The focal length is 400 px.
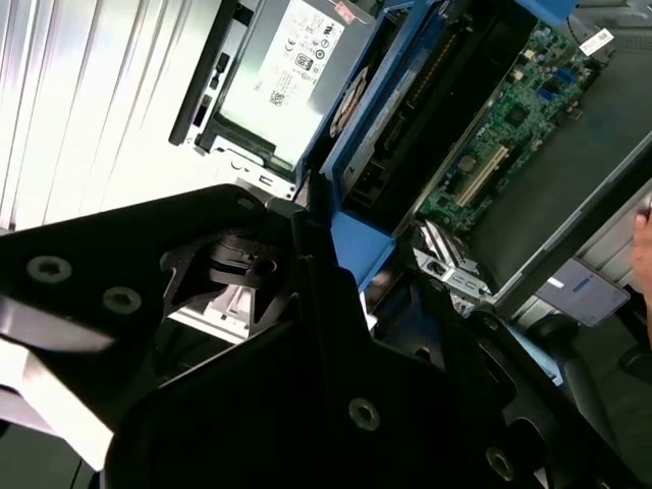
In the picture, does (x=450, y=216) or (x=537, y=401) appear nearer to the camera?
(x=537, y=401)

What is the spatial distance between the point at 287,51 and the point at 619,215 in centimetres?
50.4

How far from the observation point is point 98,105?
47.0cm

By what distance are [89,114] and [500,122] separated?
0.484m

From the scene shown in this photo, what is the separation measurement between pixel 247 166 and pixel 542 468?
11.26 inches

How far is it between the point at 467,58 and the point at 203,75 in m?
0.228

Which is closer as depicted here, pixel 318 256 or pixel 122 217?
pixel 122 217

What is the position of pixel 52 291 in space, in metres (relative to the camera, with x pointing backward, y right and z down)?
(-0.062, -0.042, 0.008)

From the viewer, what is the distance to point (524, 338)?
0.608 m

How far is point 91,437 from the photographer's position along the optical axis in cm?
6.1

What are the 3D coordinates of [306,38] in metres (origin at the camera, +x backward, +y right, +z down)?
(-0.295, -0.013, -0.150)

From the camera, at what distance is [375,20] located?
0.949 ft

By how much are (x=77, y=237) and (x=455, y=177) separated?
1.560ft

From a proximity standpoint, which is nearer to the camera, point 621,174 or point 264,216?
point 264,216

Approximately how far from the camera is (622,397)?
6.368 ft

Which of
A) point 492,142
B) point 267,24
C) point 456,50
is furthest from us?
point 492,142

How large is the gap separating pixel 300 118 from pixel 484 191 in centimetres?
28.4

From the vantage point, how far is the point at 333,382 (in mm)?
68

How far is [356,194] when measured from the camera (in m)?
0.143

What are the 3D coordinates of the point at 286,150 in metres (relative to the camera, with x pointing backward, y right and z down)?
(-0.337, -0.031, -0.077)

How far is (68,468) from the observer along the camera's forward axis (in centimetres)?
114.9

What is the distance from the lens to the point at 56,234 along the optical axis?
0.072m

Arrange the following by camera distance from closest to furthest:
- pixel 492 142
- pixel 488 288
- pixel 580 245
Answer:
pixel 580 245 → pixel 488 288 → pixel 492 142
